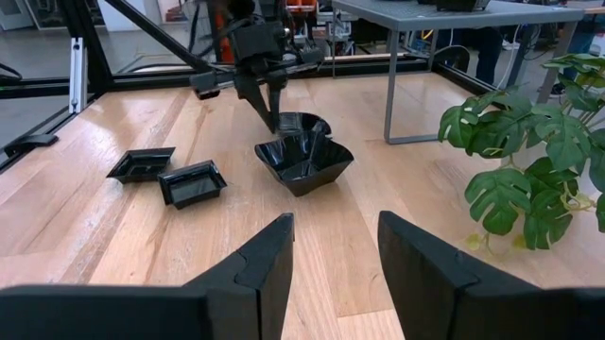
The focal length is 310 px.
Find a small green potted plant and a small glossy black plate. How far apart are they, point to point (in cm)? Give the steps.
Small green potted plant: at (532, 190), depth ≈ 23.6 cm
Small glossy black plate: at (142, 163), depth ≈ 37.0 cm
Difference in the image plane ≈ 37.4 cm
Depth difference = 37.0 - 23.6 = 13.4 cm
Distance = √(difference in the image plane² + depth difference²) = √(37.4² + 13.4²) = 39.7 cm
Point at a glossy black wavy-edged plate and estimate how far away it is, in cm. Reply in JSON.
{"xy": [305, 160], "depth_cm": 36.9}
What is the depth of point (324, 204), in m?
0.32
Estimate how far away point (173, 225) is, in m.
0.29
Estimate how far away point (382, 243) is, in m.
0.10
